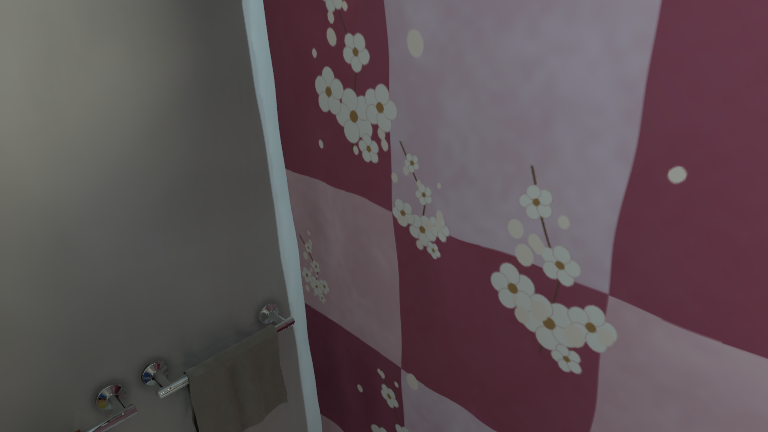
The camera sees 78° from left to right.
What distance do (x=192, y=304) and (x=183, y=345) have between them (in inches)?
3.32

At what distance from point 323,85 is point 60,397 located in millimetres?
678

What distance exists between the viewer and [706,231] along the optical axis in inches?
18.19

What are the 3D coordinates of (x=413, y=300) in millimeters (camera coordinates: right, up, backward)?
(50, -144, -807)

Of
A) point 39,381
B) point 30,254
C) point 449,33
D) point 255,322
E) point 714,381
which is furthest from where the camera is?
point 255,322

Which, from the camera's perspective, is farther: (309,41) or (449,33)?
(309,41)

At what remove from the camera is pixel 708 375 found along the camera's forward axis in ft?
1.653

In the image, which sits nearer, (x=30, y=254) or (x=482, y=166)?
(x=482, y=166)

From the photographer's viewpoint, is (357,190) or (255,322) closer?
(357,190)

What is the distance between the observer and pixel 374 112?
0.728m

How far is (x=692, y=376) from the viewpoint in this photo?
0.516 m

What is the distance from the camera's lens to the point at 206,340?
3.156 feet

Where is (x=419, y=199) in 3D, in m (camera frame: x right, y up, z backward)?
(0.054, 0.025, -0.722)

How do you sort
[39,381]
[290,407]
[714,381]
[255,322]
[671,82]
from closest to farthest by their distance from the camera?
[671,82], [714,381], [39,381], [255,322], [290,407]

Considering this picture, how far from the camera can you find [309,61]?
0.801m

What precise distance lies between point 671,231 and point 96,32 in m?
0.804

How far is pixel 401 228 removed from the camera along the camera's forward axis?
76.9cm

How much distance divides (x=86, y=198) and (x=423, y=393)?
65.8cm

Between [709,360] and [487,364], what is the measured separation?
30.7 cm

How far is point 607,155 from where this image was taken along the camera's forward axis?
506 mm

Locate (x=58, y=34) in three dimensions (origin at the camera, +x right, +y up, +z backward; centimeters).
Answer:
(-46.0, 25.6, -67.0)

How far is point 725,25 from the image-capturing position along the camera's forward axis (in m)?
0.402

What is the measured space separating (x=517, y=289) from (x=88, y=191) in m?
0.667
